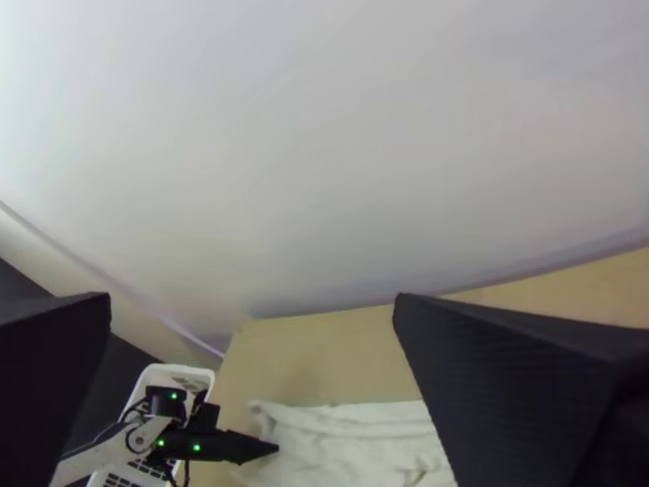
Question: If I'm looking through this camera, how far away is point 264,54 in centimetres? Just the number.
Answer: 46.6

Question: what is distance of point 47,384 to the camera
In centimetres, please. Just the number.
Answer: 6.8

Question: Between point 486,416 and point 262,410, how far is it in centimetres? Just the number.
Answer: 79.4

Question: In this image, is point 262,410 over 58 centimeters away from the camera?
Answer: Yes.

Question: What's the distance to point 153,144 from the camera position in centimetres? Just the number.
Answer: 64.5

